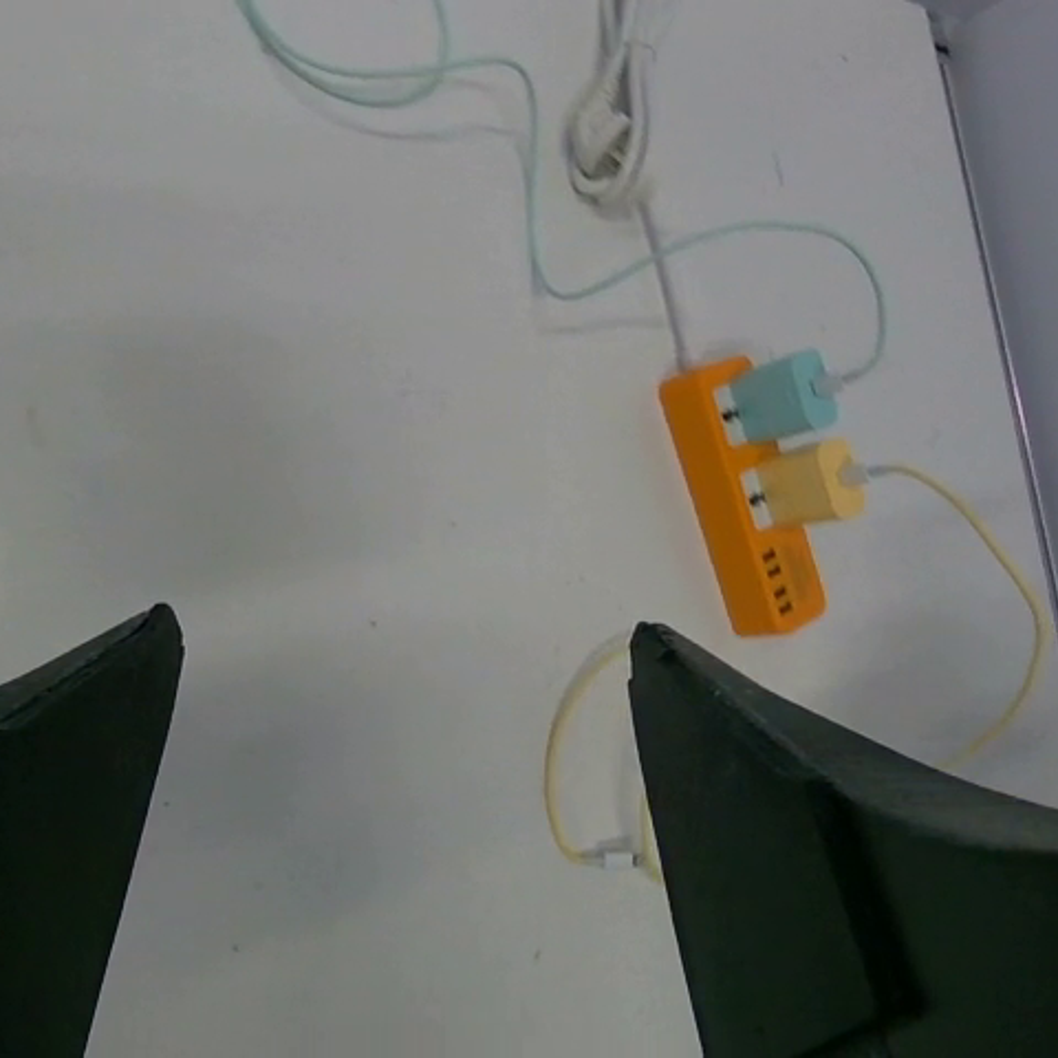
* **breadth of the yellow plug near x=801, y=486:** 5.2cm
